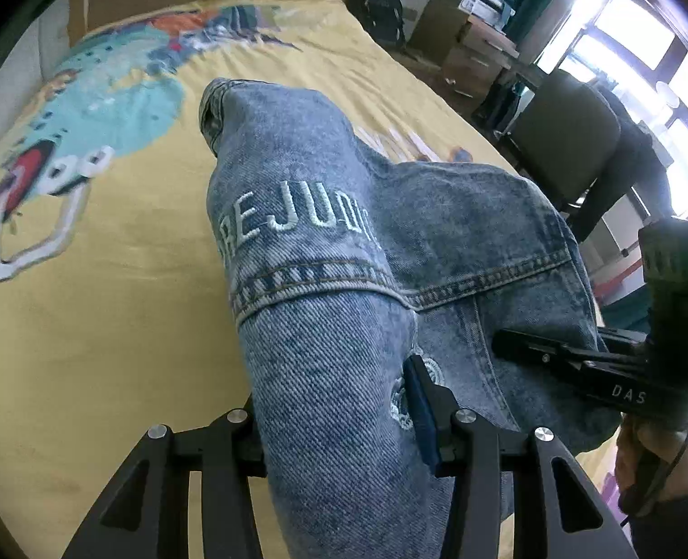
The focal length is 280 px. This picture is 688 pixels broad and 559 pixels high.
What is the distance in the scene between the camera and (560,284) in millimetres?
147

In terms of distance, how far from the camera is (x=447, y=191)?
18.4cm

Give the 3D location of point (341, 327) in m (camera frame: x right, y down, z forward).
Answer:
(-0.001, 0.014, 0.080)

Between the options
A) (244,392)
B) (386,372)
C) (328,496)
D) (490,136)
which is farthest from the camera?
(490,136)

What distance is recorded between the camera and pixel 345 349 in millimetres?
77

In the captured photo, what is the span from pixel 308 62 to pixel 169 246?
0.605m

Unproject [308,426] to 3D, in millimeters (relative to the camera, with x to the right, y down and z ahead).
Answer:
(-10, 39, 67)

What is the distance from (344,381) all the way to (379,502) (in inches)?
1.69

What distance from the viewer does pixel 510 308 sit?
0.159 metres

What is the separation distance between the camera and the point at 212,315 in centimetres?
21.8

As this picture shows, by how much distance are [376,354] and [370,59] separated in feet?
3.121

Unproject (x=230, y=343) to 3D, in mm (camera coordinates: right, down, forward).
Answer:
(-94, 52, 212)

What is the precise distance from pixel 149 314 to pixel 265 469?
201 mm

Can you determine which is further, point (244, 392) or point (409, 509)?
point (244, 392)

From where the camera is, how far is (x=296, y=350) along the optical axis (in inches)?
2.97

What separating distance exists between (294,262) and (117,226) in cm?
27.6

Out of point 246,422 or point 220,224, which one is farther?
point 220,224

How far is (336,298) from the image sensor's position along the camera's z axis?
0.083m

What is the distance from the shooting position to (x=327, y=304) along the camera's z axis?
81 millimetres

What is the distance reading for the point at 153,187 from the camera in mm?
260

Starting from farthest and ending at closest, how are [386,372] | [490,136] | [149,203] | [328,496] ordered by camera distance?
[490,136]
[149,203]
[386,372]
[328,496]

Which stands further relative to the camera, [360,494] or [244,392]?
[244,392]

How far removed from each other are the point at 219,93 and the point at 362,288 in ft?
0.572
